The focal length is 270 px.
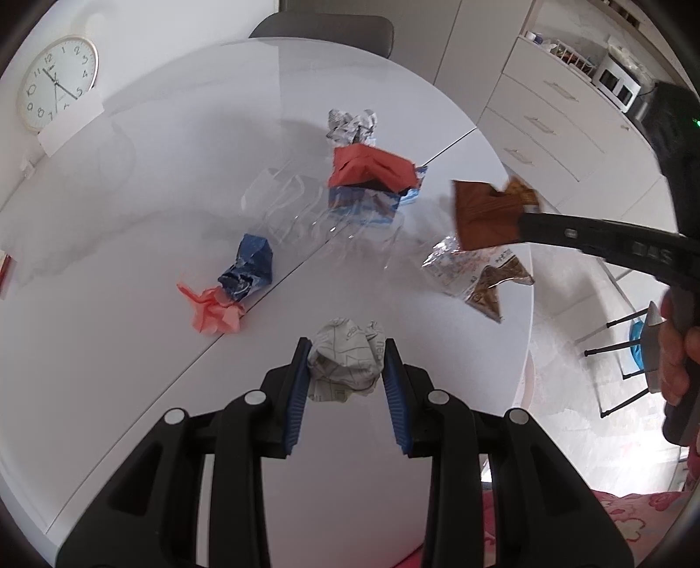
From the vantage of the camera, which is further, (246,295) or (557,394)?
(557,394)

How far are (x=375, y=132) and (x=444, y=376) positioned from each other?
309 millimetres

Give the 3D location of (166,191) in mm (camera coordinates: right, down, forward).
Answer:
(-206, -109, 248)

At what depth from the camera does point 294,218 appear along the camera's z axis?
24.6cm

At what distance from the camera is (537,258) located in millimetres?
1239

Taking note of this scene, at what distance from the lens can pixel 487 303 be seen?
214mm

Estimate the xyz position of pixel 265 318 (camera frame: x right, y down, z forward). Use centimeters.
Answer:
(-6.3, 2.6, 20.5)

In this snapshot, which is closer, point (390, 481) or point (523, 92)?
point (390, 481)

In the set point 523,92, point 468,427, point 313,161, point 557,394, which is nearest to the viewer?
point 468,427

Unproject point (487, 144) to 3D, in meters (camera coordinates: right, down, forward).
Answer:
(0.233, -0.232, 0.356)

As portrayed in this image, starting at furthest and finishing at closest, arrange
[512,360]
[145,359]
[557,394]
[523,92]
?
[523,92]
[557,394]
[512,360]
[145,359]

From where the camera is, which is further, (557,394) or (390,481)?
(557,394)

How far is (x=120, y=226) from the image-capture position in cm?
22.3

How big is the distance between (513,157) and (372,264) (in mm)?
1834

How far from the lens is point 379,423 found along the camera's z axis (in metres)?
0.18

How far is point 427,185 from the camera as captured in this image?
0.941 ft

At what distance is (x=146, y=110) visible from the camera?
1.077 ft

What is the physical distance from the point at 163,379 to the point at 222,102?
16.36 inches

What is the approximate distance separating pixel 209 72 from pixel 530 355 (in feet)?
3.00

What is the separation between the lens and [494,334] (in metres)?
0.22

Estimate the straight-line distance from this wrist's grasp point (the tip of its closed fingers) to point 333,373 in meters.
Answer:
0.03

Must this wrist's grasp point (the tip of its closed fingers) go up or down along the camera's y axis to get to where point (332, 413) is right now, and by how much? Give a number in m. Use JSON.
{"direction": "down", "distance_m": 0.058}

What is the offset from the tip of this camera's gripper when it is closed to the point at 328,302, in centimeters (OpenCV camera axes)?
(-1.3, -2.1, 8.6)

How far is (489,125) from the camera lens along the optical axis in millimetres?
1379

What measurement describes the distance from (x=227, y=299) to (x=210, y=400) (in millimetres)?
79

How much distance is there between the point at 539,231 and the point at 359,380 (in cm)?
13.9

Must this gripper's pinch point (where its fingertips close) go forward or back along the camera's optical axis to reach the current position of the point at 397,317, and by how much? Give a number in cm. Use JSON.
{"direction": "forward", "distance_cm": 8.7}
